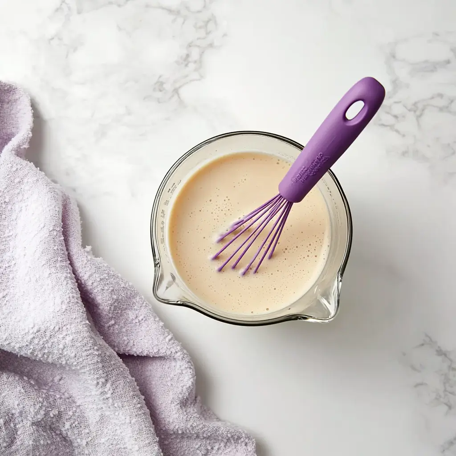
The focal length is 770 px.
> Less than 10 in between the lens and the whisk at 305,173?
nope
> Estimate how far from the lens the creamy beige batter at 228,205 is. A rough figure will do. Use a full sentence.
The creamy beige batter at 228,205 lies at roughly 20 in from the camera.
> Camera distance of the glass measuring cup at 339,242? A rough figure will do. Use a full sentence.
In this image, the depth of the glass measuring cup at 339,242 is roughly 20 in.
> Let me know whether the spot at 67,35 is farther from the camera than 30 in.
nope
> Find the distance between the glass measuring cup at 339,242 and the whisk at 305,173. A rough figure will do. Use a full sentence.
A straight line from the glass measuring cup at 339,242 to the whisk at 305,173 would be 4 in long.
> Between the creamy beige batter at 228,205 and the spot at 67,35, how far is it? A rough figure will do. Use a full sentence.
The segment joining the spot at 67,35 and the creamy beige batter at 228,205 has a length of 7 in.
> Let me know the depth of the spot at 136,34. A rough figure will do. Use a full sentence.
The spot at 136,34 sits 21 in from the camera.
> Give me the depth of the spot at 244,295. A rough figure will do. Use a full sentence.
Seen from the camera, the spot at 244,295 lies at a depth of 20 in.
